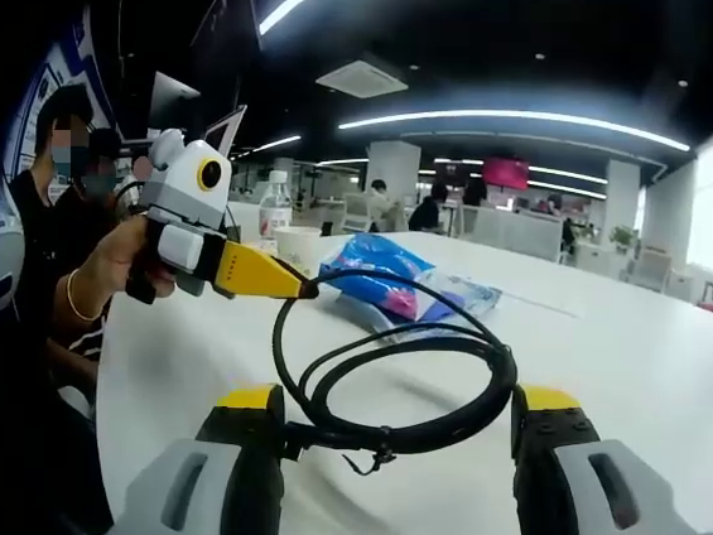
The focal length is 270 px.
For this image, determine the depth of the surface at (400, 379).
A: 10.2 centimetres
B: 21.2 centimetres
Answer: B
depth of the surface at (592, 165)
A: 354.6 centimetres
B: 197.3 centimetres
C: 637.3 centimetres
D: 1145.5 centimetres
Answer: A
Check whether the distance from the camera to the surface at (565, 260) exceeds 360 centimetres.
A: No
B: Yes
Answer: A
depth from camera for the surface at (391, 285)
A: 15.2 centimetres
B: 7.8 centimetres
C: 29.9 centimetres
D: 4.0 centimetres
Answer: C
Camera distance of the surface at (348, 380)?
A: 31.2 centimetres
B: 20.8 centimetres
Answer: B
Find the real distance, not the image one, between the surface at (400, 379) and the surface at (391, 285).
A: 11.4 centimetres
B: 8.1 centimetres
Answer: A
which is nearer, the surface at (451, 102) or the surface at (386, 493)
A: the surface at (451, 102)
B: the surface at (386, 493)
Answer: B
